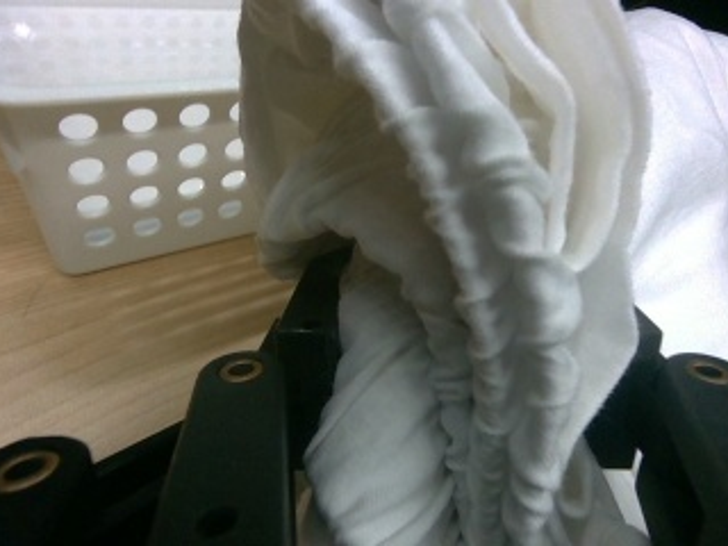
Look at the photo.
Input: Which is farther from the spot the photo was taken from, pixel (201,319) or pixel (510,278)?
Output: Pixel (201,319)
Input: How far does pixel (647,390) lie from the point of view of this shot? I need it in centimetres. No need to be exact. Spell it out.
Output: Seven centimetres
Input: What depth would a depth sensor at the camera report for pixel (431,164)? I need it in centimetres. No need to be exact. Spell it out.
Output: Six centimetres
Input: Give me the range from the camera to pixel (203,85). I need it in centimetres. No need to be exact. Spell it out.
Output: Fourteen centimetres
Input: What's the distance from my viewpoint to pixel (85,346)? I need it in centimetres. No need to be exact. Spell it out.
Output: Seventeen centimetres
Input: How much distance separates the camera from pixel (690,142)? I need it in centimetres. No need to be exact. Spell it out.
Output: Thirteen centimetres
